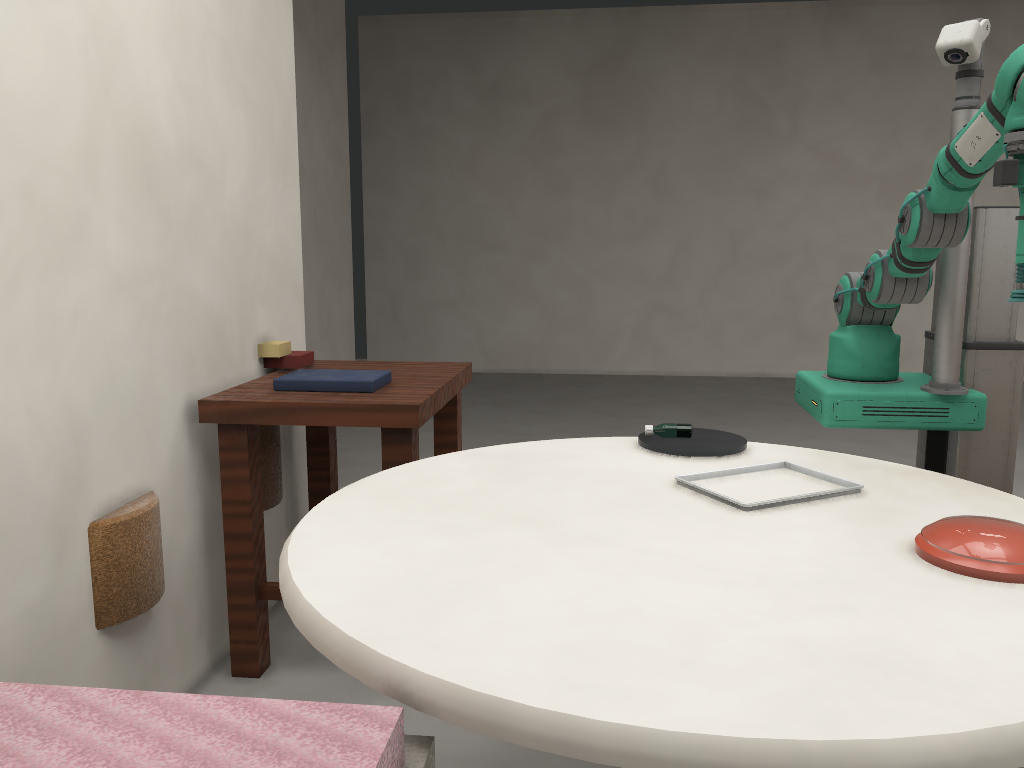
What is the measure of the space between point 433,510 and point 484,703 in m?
0.598

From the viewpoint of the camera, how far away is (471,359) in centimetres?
809.3

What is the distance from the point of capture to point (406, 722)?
84.74 inches

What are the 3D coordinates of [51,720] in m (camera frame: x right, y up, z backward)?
(-0.443, -0.324, -0.833)

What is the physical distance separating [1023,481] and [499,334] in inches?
183.20

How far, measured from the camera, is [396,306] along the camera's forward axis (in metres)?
8.099

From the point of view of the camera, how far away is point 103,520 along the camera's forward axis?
1858mm

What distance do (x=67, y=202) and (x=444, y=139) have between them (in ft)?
20.802

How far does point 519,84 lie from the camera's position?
7.653m

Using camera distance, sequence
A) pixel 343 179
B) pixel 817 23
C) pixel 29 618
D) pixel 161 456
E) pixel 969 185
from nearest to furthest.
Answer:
1. pixel 969 185
2. pixel 29 618
3. pixel 161 456
4. pixel 343 179
5. pixel 817 23

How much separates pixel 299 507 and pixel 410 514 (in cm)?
179.8

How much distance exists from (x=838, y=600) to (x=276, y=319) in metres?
2.182

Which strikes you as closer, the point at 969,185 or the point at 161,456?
the point at 969,185

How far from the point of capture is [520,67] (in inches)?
300.36

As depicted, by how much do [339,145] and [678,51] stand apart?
3.124 meters

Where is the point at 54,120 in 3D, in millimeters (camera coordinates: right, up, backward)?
(-899, 518, -1700)

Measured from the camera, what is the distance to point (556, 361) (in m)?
8.001

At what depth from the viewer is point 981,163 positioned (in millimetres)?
1362

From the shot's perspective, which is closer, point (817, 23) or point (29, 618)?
point (29, 618)

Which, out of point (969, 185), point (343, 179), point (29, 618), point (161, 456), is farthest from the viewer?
point (343, 179)

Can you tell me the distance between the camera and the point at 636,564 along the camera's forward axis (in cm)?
117.0

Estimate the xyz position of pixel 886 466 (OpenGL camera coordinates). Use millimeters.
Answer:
(731, -161, -1688)

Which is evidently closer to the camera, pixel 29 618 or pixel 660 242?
pixel 29 618
